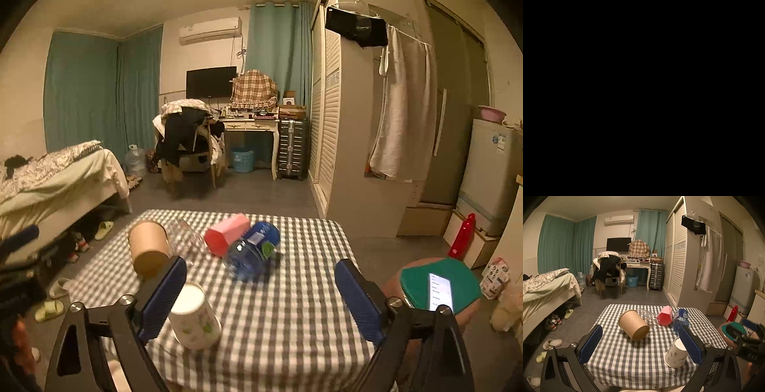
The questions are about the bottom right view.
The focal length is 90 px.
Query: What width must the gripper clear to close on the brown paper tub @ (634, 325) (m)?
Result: 0.077 m
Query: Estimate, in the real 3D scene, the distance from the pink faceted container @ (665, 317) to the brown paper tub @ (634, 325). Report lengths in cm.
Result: 15.7 cm
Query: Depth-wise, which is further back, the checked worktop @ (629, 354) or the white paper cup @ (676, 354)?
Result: The checked worktop
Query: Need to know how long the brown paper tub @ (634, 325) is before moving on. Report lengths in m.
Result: 0.116 m
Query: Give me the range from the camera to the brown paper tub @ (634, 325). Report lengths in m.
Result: 0.286 m
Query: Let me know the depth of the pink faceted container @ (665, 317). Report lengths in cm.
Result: 38.1 cm
